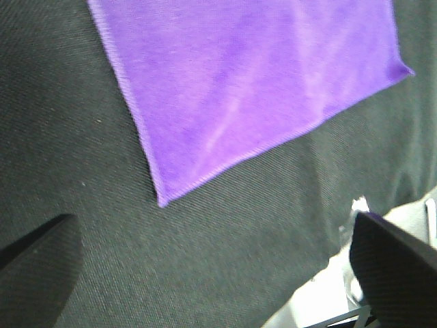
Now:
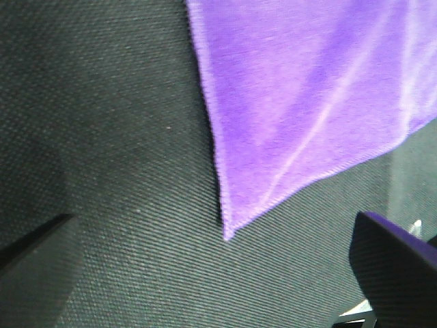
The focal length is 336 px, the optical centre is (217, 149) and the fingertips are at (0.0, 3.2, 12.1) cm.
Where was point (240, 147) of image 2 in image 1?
[163, 134]
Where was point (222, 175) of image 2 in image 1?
[150, 155]
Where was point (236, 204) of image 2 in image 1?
[167, 179]
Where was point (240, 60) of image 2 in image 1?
[151, 69]
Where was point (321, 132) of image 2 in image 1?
[237, 120]
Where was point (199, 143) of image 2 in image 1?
[127, 132]
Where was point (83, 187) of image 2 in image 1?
[37, 166]
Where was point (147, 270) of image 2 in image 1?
[97, 232]
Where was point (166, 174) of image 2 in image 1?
[103, 156]
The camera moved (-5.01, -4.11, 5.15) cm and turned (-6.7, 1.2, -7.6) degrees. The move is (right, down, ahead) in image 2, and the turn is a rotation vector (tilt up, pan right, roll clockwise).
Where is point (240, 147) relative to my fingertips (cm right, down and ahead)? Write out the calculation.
Same point in image 1: (163, 134)
Lens distortion: small
Corrected for the turn = (163, 134) rotated by (6.7, -1.2, 7.6) degrees = (160, 87)
Disparity in x = 160 - 240 = -80 px
Pixels from centre = 160 - 217 = -57 px
Depth = (focal length · move right - pixels from centre · move ahead) / disparity = (336 · (-5.01) - (-57) · 5.15) / (-80) = (-1683.36 - (-293.55)) / (-80) = -1389.81 / (-80) = 17.4 cm
Right of the camera = (x - centre x) · depth / focal length = (240 - 217) · 17.4 / 336 = 1.2 cm
Down from the camera = (y - centre y) · depth / focal length = (147 - 149) · 17.4 / 336 = -0.1 cm
Offset = (right, down, depth) - fingertips = (1.2, -0.1, 17.4) - (0.0, 3.2, 12.1) = (1.2, -3.3, 5.3) cm
Between the fingers? no
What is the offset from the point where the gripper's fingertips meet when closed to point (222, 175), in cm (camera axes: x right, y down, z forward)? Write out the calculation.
Same point in image 1: (150, 155)
Lens distortion: small
Corrected for the turn = (150, 155) rotated by (6.7, -1.2, 7.6) degrees = (145, 106)
Disparity in x = 145 - 222 = -77 px
Pixels from centre = 145 - 217 = -72 px
Depth = (focal length · move right - pixels from centre · move ahead) / disparity = (336 · (-5.01) - (-72) · 5.15) / (-77) = (-1683.36 - (-370.8)) / (-77) = -1312.56 / (-77) = 17.0 cm
Right of the camera = (x - centre x) · depth / focal length = (222 - 217) · 17.0 / 336 = 0.3 cm
Down from the camera = (y - centre y) · depth / focal length = (175 - 149) · 17.0 / 336 = 1.3 cm
Offset = (right, down, depth) - fingertips = (0.3, 1.3, 17.0) - (0.0, 3.2, 12.1) = (0.3, -1.9, 4.9) cm
Between the fingers? no
